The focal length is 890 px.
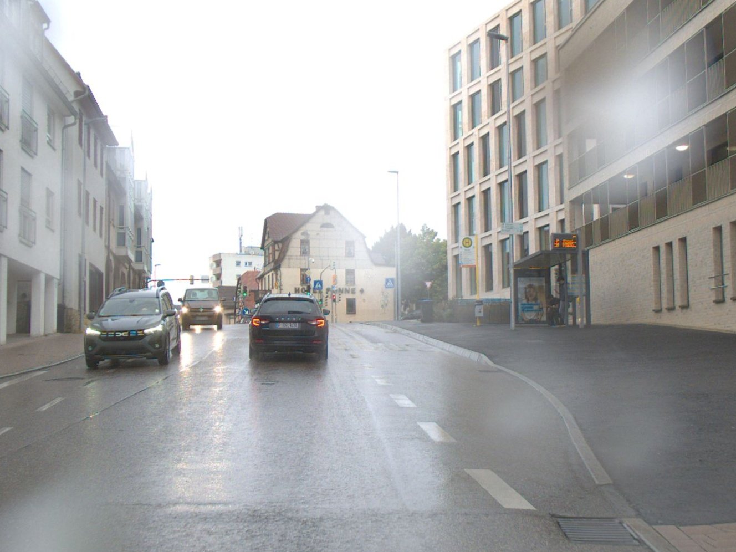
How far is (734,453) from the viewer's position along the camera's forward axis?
8.59 m

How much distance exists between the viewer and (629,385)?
14571 mm

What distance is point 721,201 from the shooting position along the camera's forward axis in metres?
27.0

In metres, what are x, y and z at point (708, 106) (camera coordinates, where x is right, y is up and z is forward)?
(10.43, 4.96, 27.84)

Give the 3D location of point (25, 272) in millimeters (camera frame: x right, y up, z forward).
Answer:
(-12212, 108, 31630)

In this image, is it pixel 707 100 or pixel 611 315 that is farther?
pixel 611 315

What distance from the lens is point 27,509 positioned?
20.7ft

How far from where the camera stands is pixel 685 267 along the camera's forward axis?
29600 mm

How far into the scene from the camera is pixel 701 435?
31.5ft

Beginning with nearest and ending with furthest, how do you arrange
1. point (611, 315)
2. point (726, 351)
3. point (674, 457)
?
point (674, 457) < point (726, 351) < point (611, 315)

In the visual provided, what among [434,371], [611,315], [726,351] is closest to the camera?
[434,371]

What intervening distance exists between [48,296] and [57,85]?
7.00m

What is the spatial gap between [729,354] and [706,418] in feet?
32.0

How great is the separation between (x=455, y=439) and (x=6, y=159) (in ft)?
66.0

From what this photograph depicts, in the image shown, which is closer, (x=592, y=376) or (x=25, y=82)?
(x=592, y=376)

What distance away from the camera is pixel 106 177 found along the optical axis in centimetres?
4274

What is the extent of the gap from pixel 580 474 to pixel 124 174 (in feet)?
138

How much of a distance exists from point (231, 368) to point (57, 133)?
17499 millimetres

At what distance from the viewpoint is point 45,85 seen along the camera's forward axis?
2916 cm

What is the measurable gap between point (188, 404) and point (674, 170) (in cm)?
2681

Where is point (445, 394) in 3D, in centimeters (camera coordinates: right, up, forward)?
(120, -176, 1395)

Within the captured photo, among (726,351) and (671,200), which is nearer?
(726,351)

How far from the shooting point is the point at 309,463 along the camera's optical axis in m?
8.07
